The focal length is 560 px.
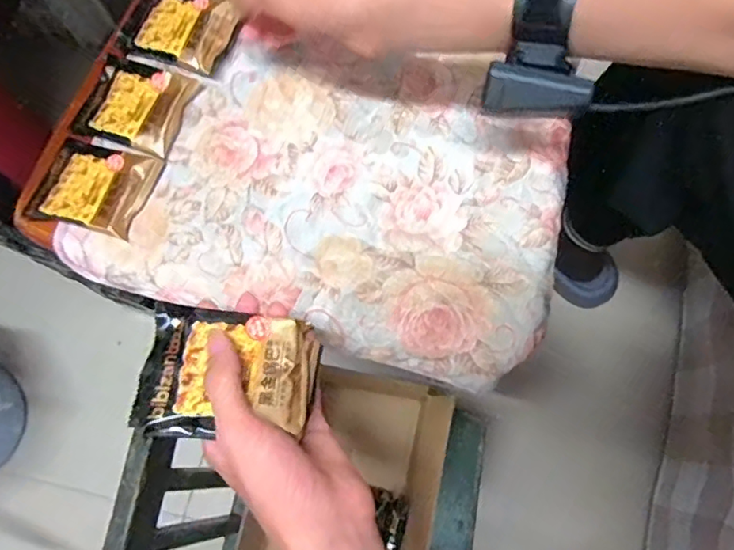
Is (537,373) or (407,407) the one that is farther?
(537,373)

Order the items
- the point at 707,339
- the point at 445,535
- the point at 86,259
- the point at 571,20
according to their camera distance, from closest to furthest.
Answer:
1. the point at 571,20
2. the point at 86,259
3. the point at 445,535
4. the point at 707,339

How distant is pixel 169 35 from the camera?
507 millimetres

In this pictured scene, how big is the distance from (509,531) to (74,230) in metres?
0.676

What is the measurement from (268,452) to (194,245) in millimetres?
223

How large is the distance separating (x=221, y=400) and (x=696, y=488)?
600 millimetres

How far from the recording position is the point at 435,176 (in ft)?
1.558

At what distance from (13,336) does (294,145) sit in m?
0.674

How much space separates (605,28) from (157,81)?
0.359 meters

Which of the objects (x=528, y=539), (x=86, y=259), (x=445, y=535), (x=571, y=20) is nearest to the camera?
(x=571, y=20)

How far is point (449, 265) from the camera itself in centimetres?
44.8

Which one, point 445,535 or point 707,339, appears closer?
point 445,535

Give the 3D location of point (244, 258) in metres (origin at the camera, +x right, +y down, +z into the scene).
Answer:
(-0.097, -0.013, 0.456)

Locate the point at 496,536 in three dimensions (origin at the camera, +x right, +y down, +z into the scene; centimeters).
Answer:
(18.6, 37.4, 78.3)

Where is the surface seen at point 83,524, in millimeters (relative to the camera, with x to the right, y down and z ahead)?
(-417, 369, 845)

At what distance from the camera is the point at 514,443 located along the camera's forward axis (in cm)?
82.7

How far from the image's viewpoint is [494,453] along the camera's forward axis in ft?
2.703

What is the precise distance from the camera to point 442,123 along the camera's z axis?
492mm

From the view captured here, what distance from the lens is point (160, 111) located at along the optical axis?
0.489 metres

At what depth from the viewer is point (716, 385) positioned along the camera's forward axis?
25.68 inches

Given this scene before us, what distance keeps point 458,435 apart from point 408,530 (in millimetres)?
154

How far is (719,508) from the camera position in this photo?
22.81 inches
